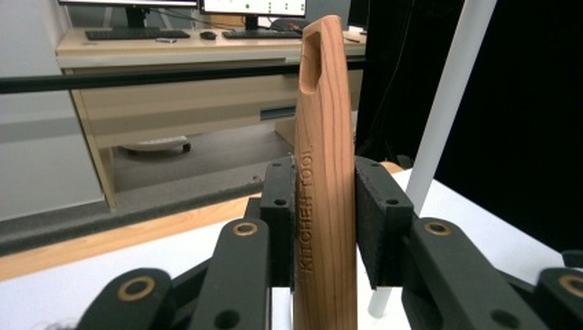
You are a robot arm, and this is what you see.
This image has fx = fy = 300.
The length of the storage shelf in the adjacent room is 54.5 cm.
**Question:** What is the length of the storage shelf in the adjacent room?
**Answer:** The storage shelf in the adjacent room is 54.5 cm long.

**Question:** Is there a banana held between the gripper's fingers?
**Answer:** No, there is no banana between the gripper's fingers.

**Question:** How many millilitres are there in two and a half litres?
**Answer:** 2,500 millilitres

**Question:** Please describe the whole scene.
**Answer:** A black two-fingered gripper grasps an upright wooden handle over a white surface, and a pale pole stands to the right. Behind a dark horizontal bar, there is a light wooden desk with monitors, keyboards and a mouse. A dark area fills the right side of the background.

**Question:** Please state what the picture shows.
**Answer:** The picture shows a black gripper holding an upright wooden kitchen tool handle above a white surface, with a desk in the background.

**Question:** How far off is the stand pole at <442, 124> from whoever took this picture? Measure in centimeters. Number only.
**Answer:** 23.9

